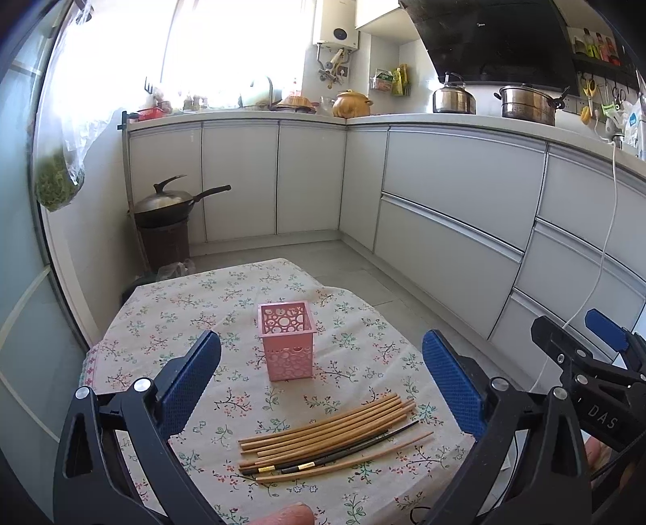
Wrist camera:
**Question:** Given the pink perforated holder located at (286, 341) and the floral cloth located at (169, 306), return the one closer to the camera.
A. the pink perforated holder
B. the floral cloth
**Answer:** A

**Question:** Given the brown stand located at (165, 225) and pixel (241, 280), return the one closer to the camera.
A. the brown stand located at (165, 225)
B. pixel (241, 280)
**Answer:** B

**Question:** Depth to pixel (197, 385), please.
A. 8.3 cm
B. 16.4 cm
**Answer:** A

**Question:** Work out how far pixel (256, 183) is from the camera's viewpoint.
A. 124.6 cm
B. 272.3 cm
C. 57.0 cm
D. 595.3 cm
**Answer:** A

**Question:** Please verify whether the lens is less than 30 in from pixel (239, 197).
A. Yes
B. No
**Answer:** B

